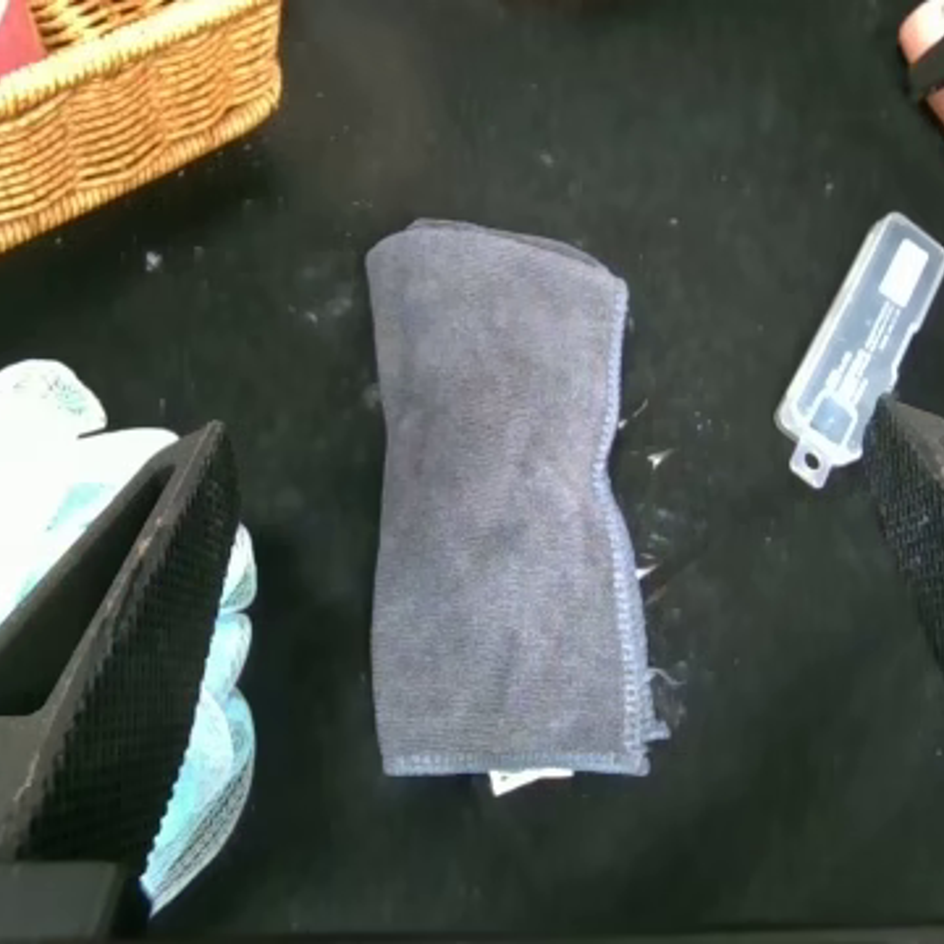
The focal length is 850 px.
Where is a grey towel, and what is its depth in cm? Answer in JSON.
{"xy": [507, 643], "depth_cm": 26.2}
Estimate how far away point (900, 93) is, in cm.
42.1
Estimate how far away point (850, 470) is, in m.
0.343
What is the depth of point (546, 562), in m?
0.271
